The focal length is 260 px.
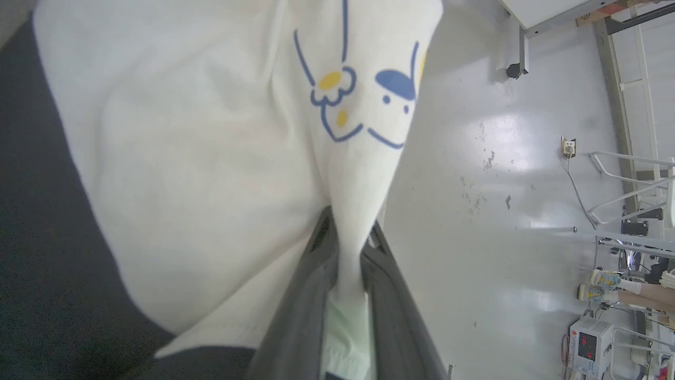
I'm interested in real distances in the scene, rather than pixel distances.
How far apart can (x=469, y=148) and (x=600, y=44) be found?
2187 millimetres

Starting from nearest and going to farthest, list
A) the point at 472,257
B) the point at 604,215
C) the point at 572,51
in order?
1. the point at 472,257
2. the point at 572,51
3. the point at 604,215

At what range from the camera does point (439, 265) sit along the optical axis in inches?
31.93

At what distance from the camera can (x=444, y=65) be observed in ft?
2.854

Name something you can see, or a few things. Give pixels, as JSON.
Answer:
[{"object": "garment", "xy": [201, 137]}]

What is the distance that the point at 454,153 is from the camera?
87.7cm

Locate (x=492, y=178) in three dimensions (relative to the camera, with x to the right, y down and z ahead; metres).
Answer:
(0.598, -0.046, 1.004)

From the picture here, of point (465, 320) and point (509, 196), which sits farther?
point (509, 196)

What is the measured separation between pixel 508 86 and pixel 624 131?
1.910 meters

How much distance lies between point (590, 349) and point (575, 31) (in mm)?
1938

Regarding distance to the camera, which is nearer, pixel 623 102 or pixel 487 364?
pixel 487 364

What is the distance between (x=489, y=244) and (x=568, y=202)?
0.880m

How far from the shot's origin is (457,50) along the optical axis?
91.3 centimetres

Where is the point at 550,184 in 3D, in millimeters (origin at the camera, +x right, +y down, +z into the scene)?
(1087, -27, 1310)

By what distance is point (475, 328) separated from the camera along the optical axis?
916mm

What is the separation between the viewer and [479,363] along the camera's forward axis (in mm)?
921

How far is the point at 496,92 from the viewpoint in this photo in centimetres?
104.1

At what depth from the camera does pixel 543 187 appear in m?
1.267
